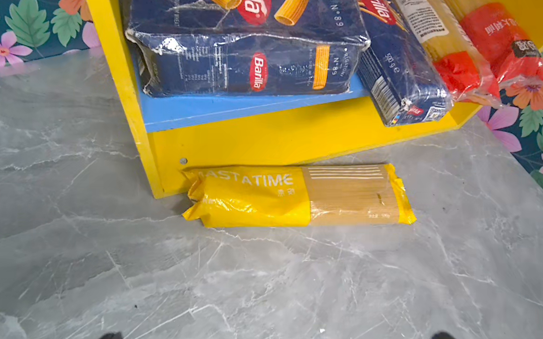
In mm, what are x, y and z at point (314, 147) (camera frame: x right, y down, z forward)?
(63, -30, 461)

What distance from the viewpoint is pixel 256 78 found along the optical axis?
27.3cm

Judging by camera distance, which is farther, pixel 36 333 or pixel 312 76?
pixel 36 333

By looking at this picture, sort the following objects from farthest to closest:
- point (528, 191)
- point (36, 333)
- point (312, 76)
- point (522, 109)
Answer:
point (522, 109), point (528, 191), point (36, 333), point (312, 76)

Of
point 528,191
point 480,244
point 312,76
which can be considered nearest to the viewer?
point 312,76

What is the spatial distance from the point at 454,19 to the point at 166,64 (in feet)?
1.110

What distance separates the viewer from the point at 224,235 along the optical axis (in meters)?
0.388

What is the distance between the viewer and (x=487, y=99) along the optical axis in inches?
13.15

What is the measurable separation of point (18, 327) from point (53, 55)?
1.215 feet

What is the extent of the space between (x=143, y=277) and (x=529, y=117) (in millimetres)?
674

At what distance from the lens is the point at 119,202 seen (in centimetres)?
38.7

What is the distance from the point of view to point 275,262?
38.2cm

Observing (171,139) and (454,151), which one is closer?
(171,139)

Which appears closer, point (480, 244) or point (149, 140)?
point (149, 140)

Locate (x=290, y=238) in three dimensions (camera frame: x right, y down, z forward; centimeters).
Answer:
(2.4, 8.4, 40.0)

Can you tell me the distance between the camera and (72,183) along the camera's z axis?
1.276 ft

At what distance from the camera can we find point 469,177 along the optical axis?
49.6 cm

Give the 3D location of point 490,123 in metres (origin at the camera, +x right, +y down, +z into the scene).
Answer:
(0.442, -0.086, 0.616)

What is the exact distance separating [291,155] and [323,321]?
0.207 meters

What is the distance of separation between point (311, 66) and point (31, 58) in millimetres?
449

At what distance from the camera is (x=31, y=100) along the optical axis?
433 millimetres

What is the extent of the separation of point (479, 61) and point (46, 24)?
564 mm

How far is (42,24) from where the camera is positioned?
1.493ft
